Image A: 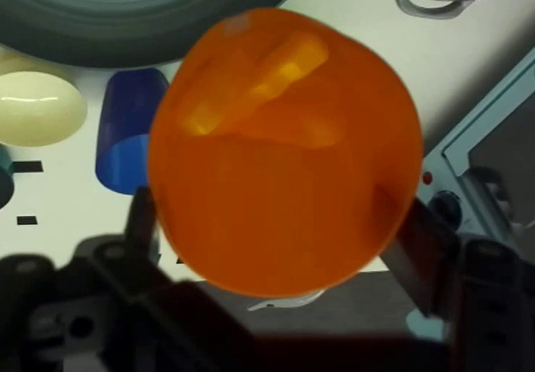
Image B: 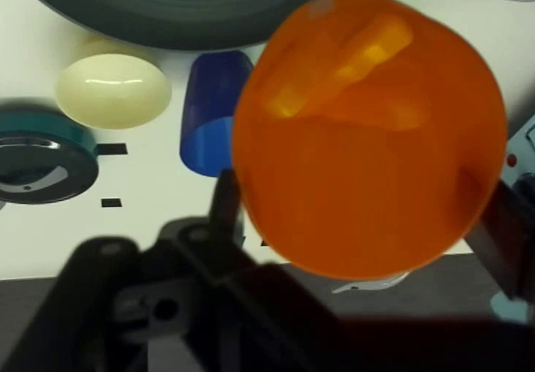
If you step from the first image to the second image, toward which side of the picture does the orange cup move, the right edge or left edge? Right edge.
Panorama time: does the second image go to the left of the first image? Yes.
